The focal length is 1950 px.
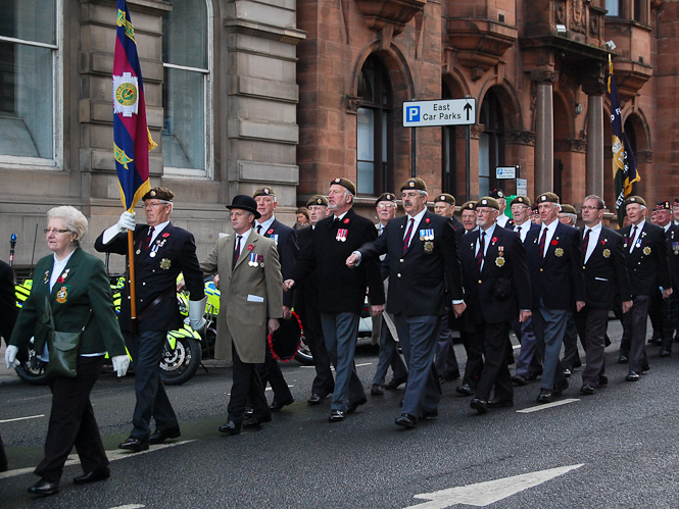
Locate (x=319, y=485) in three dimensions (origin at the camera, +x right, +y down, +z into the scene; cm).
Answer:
(-13, 152, 1284)

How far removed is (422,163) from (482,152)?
954 cm

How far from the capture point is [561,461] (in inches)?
554

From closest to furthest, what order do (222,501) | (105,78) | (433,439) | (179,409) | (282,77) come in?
(222,501)
(433,439)
(179,409)
(105,78)
(282,77)

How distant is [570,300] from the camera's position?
2040 centimetres

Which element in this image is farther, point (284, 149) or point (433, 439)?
point (284, 149)

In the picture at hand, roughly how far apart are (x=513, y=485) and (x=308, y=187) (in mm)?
28592

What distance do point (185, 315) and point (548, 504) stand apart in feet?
40.0

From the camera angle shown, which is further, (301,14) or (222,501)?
(301,14)

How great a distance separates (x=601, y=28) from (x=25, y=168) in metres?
31.8

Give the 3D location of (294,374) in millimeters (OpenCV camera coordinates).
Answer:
(-555, 1489, 24079)

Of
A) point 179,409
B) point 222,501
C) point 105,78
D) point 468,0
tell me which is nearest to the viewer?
point 222,501

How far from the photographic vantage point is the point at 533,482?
42.2 feet

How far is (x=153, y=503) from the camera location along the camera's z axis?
12.0m

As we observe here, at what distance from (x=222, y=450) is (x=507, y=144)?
136 feet

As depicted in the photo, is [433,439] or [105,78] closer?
[433,439]

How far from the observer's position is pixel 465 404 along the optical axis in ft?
63.2

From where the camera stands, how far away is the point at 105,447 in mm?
15338

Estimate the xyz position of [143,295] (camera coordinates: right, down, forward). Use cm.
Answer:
(-155, 32, 1536)

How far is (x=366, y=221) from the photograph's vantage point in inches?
705

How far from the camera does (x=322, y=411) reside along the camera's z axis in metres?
18.5

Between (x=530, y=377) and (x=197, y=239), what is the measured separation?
46.1ft

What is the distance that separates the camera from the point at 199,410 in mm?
18674
